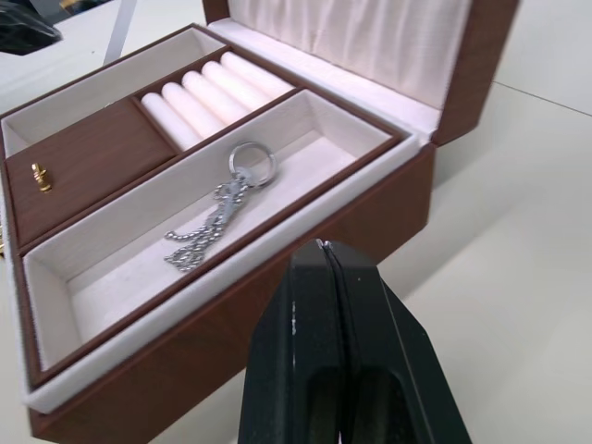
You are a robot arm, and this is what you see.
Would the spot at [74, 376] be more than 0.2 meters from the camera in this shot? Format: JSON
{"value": false}
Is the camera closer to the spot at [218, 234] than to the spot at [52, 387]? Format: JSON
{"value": false}
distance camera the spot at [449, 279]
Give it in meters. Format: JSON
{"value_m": 0.160}
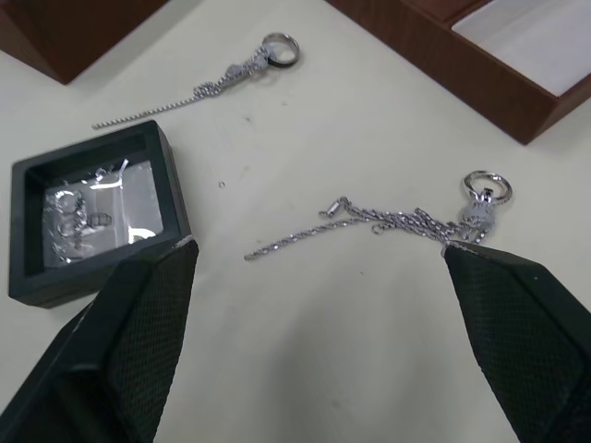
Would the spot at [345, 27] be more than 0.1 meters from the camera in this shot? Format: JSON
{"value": true}
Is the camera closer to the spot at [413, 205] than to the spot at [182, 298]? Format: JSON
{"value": false}
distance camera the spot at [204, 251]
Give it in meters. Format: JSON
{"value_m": 0.157}
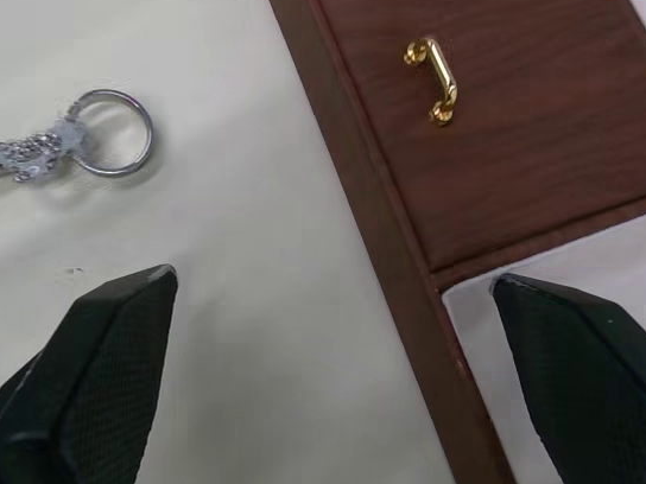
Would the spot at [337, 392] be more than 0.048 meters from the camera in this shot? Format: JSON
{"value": true}
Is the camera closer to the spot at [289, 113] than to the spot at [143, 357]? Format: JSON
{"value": false}
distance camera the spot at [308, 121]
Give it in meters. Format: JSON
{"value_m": 0.130}
